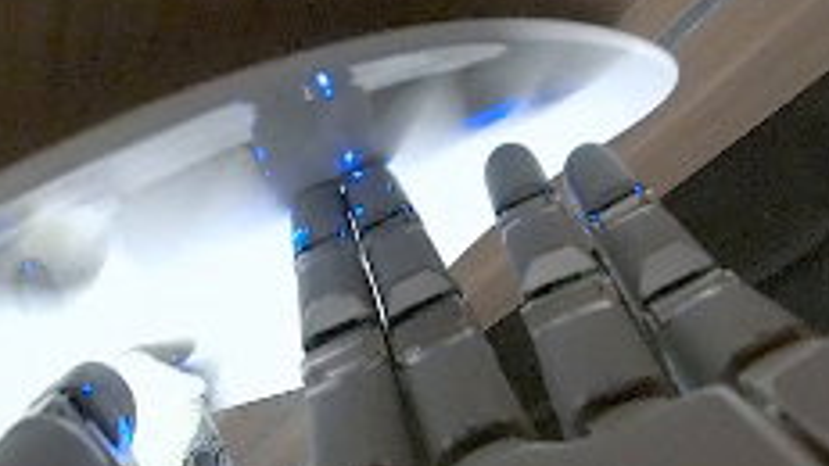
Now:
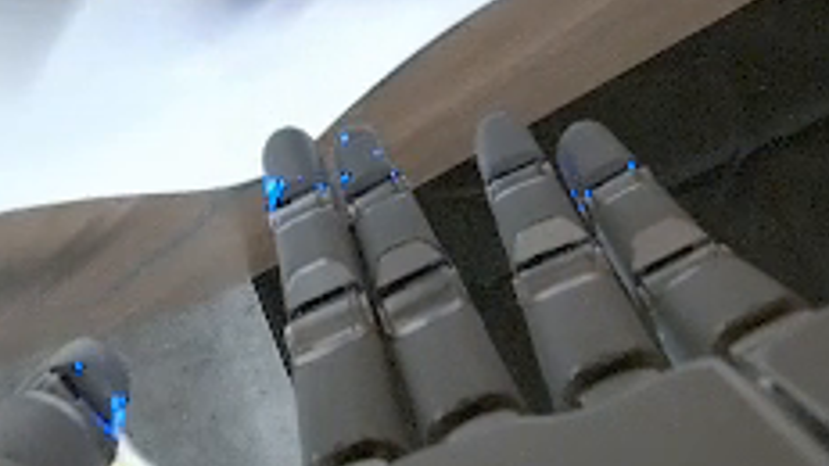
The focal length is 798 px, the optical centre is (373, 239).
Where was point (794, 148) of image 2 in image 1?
out of view
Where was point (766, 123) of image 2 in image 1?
out of view
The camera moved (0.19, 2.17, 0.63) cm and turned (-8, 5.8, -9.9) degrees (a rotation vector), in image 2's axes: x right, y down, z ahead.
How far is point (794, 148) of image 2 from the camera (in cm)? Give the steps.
Same point in image 1: out of view, so can't triangulate
Depth: about 48.7 cm
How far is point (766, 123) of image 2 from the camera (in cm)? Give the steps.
Same point in image 1: out of view, so can't triangulate
Depth: about 49.6 cm
